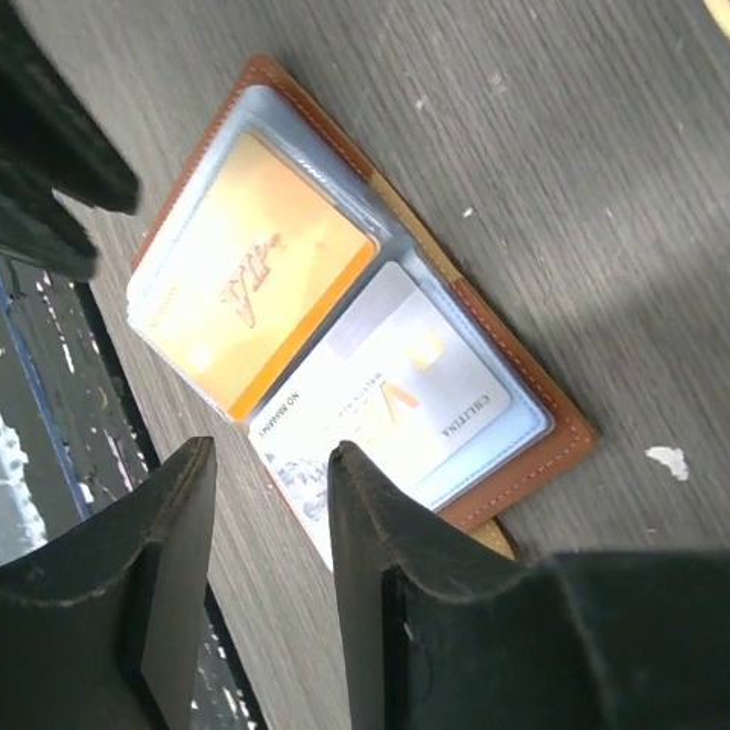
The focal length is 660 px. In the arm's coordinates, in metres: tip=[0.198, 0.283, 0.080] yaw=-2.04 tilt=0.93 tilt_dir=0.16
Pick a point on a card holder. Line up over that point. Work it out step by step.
Card holder: pixel (528, 444)
Spot straight below the gripper: (395, 407)
Gap right in the image ≈ 0.039 m
Gap up in the image ≈ -0.005 m
Image right, in the arm's axes = (cos(yaw), sin(yaw)) = (cos(-2.04), sin(-2.04)) = (-0.452, -0.892)
Image up, in the arm's axes = (-sin(yaw), cos(yaw)) = (0.892, -0.452)
Move = gap right × image right + gap up × image up = 0.039 × (-0.452, -0.892) + (-0.005) × (0.892, -0.452) = (-0.022, -0.033) m
Target = tip + move = (0.198, 0.283) + (-0.022, -0.033) = (0.176, 0.250) m
Length of the move = √((-0.022)² + (-0.033)²) = 0.040 m
Lined up already (within 0.02 m)? 0.040 ≥ 0.02, so no
